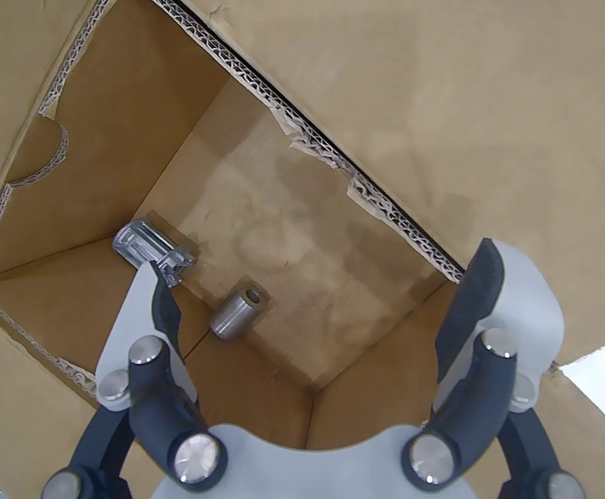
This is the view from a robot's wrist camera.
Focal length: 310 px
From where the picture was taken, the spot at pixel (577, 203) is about 122 millimeters away.
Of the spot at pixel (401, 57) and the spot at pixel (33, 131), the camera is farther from the spot at pixel (33, 131).
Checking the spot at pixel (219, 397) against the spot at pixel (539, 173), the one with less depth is the spot at pixel (539, 173).
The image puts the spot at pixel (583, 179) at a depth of 117 millimeters.
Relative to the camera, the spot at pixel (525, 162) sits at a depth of 122 millimeters.
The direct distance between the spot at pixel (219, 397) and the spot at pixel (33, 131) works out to 227 millimeters.
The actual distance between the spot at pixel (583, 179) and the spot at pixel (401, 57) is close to 92 millimeters.
